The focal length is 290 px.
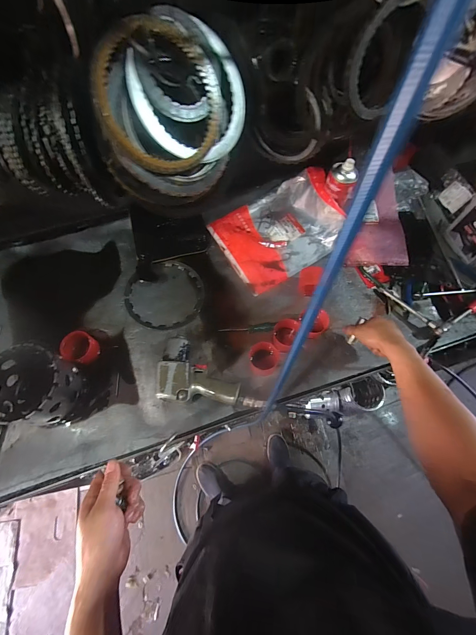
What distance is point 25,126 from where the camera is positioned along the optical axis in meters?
0.44

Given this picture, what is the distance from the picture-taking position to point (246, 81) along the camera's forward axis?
1.643ft

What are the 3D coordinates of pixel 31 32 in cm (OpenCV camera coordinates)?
(-28.4, -39.3, 39.9)

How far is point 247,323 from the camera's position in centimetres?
70.0

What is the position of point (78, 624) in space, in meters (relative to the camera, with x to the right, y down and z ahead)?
(-0.177, 0.340, 0.321)

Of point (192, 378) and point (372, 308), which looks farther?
point (372, 308)

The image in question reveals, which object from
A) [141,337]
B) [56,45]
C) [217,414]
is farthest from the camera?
[141,337]

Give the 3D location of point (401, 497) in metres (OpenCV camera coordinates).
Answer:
(0.699, 0.768, 1.239)

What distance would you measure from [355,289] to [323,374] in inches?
9.42

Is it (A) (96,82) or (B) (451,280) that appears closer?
(A) (96,82)

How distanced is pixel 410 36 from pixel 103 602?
96.9cm

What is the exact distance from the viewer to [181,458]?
1280mm

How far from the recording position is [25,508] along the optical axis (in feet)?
4.26

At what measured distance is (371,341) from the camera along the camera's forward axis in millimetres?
551

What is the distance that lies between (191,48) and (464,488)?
65.8 cm

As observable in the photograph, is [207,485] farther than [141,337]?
Yes

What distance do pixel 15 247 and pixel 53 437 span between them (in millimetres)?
511

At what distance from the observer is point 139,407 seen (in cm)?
62.7

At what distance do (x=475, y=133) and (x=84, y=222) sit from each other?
1191 millimetres

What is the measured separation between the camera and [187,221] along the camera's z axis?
775 mm

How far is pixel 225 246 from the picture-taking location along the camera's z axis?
2.538ft

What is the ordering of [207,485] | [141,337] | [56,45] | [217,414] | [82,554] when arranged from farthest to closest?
[207,485]
[141,337]
[217,414]
[56,45]
[82,554]

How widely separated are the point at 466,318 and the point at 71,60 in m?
0.89
